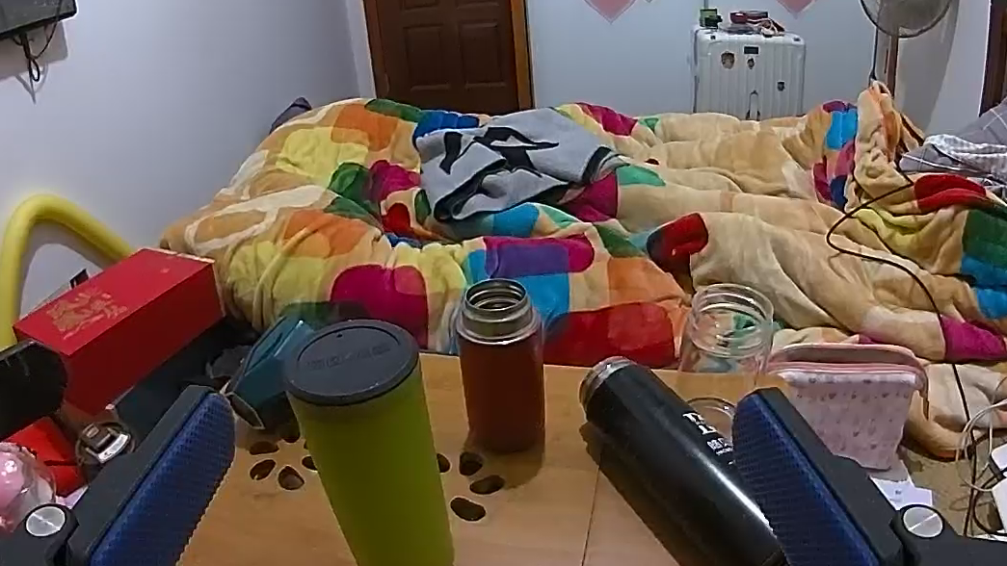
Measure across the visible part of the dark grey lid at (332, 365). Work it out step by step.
Real size ≈ 6.4 cm
Endpoints: (283, 374), (418, 350)
Size in pixels = sqrt((418 - 283)^2 + (374 - 350)^2) = 137 px
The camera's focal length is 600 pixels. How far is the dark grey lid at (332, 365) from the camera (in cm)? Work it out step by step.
Depth = focal length * real size / size in pixels = 600 * 6.4 / 137 = 28.0 cm
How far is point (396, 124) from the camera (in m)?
1.315
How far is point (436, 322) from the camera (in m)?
0.744
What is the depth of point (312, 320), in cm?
76.9
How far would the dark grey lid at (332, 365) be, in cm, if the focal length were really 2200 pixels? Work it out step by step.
Depth = focal length * real size / size in pixels = 2200 * 6.4 / 137 = 102.8 cm
